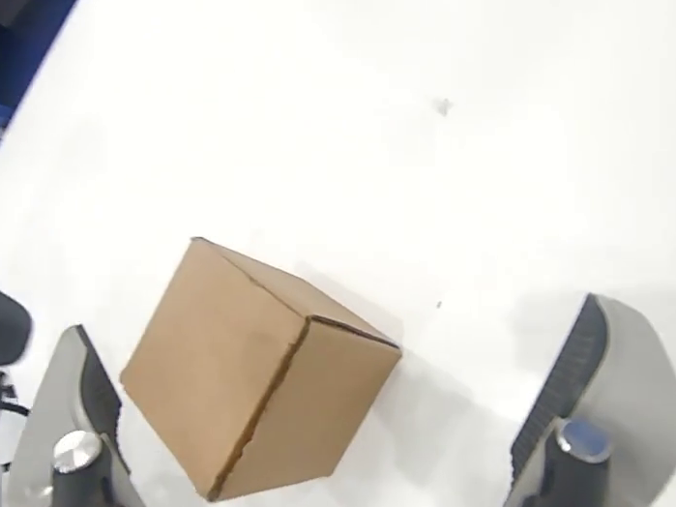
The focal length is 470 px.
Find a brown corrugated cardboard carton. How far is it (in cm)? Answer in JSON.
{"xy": [254, 375], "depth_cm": 17.0}
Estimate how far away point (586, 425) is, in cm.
7.6
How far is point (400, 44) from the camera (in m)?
0.264
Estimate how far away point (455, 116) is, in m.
0.237
